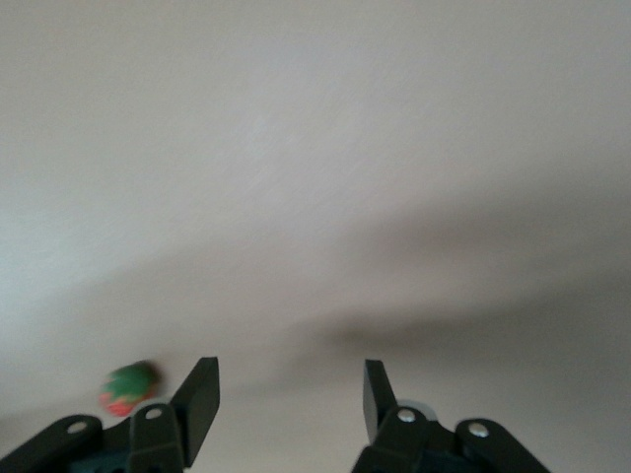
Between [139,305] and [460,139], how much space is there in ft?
0.761

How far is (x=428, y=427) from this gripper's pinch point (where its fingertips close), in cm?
6.8

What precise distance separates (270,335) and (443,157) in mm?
149

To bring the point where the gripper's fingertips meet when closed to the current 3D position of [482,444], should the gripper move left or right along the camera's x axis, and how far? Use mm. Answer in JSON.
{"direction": "right", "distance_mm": 54}

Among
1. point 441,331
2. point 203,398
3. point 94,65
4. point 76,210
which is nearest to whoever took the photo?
point 203,398

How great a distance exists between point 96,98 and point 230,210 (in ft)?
0.388

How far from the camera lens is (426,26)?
195 millimetres

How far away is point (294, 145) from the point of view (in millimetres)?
222

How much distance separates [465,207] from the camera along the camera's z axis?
8.03 inches

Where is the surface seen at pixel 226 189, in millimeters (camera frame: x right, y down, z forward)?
(-57, -30, 236)

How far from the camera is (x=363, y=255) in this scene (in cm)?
22.1

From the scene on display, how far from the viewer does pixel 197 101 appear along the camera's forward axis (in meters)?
0.232

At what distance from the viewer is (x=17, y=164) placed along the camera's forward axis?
27.2cm

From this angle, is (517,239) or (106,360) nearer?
(517,239)

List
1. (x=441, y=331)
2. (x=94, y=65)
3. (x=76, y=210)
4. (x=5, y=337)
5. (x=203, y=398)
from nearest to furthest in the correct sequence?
(x=203, y=398)
(x=441, y=331)
(x=94, y=65)
(x=76, y=210)
(x=5, y=337)

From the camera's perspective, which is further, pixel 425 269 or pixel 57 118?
pixel 57 118

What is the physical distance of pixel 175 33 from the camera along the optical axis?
0.229 metres

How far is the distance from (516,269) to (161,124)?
0.226 meters

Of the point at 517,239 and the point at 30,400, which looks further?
the point at 30,400

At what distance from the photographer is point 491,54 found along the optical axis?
19.0 centimetres

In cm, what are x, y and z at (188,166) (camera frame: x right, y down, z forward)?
(-8.1, -4.5, 24.0)

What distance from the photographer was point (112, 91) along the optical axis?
0.802 feet

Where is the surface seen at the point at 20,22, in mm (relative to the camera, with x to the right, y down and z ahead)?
(-199, -144, 253)

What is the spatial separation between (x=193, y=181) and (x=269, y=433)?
0.173 meters

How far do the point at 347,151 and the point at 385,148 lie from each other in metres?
0.021

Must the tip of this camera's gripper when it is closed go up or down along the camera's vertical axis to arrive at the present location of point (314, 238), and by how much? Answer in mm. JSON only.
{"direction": "up", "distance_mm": 59}

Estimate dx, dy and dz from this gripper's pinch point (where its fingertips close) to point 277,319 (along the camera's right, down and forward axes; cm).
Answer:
(-1.5, -0.8, 7.7)
